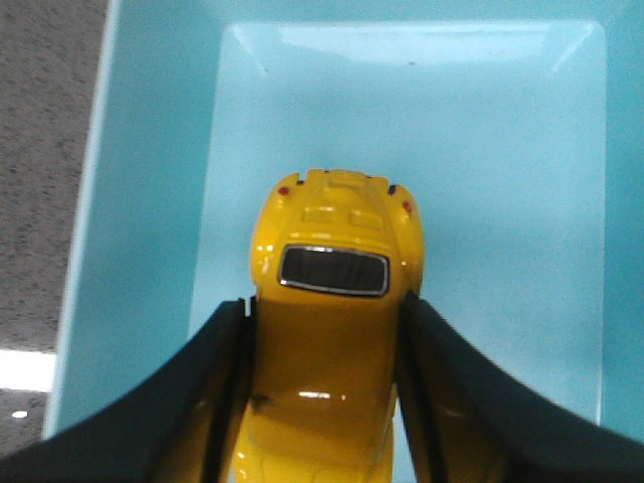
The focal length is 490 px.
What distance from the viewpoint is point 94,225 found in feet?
0.645

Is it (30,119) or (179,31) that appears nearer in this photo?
(179,31)

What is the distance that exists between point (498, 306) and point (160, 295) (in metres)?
0.175

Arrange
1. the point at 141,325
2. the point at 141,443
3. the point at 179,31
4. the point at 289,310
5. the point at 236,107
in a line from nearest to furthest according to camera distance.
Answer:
the point at 141,443
the point at 289,310
the point at 141,325
the point at 179,31
the point at 236,107

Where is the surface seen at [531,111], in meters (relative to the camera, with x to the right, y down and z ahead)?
(0.114, -0.059, 0.271)

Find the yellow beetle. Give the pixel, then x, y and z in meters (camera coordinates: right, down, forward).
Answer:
(332, 303), at (0.002, 0.019, 0.112)

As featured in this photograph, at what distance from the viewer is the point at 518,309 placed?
26.1 cm

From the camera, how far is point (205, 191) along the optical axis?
0.291m

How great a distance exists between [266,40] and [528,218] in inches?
7.19

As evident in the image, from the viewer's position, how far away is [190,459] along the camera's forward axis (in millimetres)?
76

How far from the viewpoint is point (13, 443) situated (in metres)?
0.288

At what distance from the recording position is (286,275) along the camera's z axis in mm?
114

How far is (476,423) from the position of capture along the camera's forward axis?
70 mm

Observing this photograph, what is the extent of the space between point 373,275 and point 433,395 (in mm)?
30

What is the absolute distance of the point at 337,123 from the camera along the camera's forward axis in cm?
28.5

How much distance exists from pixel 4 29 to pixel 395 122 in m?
0.266

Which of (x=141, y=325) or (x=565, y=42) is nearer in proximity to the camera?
(x=141, y=325)

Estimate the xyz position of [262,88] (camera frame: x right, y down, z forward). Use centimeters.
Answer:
(-3.6, -7.8, 29.5)

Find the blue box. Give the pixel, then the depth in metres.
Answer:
[503, 201], 0.268 metres
